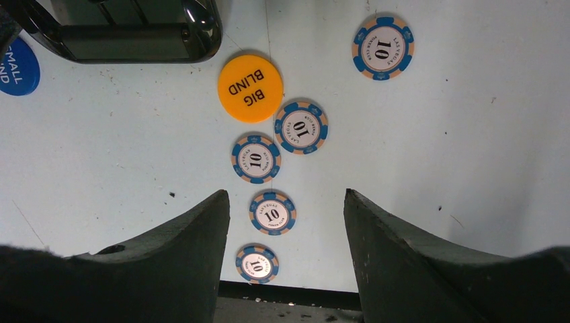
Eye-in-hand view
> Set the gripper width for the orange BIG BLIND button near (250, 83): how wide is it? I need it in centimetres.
4.8 cm.
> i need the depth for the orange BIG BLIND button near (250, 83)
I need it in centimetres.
21.0 cm.
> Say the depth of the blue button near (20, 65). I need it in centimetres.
23.0 cm.
